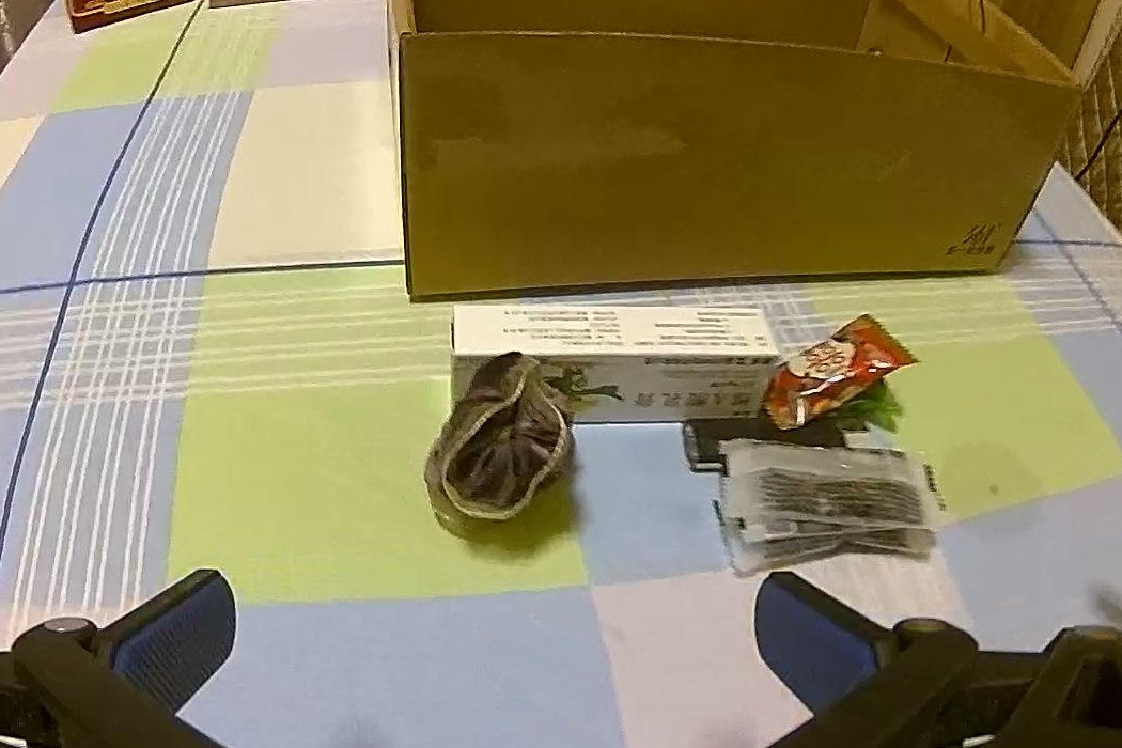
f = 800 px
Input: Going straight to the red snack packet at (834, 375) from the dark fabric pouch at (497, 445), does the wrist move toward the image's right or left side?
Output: right
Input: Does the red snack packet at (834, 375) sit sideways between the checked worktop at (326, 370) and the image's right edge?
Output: yes
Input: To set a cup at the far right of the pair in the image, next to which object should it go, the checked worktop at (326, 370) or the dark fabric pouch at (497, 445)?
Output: the dark fabric pouch
